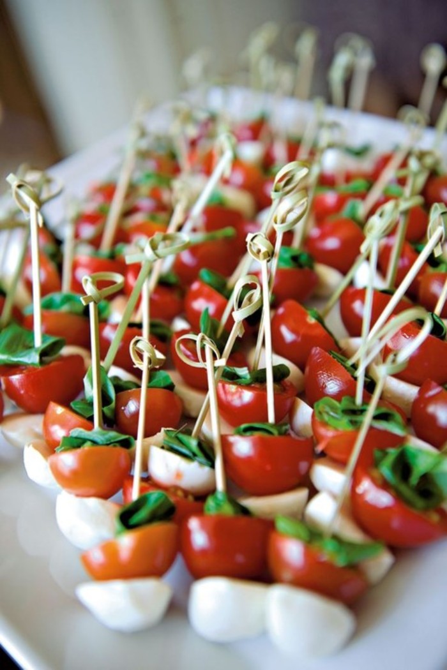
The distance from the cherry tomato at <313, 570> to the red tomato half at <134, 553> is 1.8 inches.
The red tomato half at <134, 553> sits 9.6 inches from the camera.
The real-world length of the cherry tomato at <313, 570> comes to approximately 1.0 inches.
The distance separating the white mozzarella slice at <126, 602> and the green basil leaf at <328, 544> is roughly 2.1 inches.
